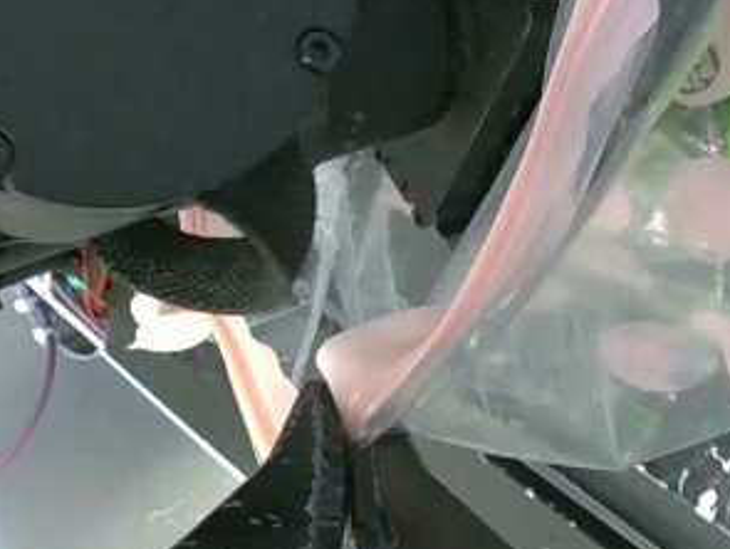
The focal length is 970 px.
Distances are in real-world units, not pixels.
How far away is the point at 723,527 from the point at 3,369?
0.514 m

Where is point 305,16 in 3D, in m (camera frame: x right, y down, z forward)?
(-0.006, -0.027, 0.102)

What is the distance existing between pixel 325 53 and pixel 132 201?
0.027 m

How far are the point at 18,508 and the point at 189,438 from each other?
0.853 ft

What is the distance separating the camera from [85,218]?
10.0cm

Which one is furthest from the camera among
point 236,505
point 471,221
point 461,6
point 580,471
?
point 580,471

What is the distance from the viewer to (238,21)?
9.9cm

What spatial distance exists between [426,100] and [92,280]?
0.429 metres

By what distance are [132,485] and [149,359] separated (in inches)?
4.37

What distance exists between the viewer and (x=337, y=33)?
0.104m

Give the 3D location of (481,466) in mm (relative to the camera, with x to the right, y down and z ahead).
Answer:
(52, 85, 431)

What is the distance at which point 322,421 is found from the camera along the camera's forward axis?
12.7 centimetres

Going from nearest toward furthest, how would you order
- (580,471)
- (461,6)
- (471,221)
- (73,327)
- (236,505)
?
1. (236,505)
2. (461,6)
3. (471,221)
4. (580,471)
5. (73,327)

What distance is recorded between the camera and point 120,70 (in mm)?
94

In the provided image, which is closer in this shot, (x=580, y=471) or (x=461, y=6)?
(x=461, y=6)

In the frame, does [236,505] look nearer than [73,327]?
Yes

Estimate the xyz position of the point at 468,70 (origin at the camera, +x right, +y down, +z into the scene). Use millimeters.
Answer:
(20, -40, 189)

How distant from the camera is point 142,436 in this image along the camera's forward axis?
60.4 centimetres

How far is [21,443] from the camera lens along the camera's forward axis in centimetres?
71.0

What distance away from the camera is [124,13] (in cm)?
9.4

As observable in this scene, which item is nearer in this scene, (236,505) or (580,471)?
(236,505)

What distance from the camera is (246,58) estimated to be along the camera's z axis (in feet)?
0.326
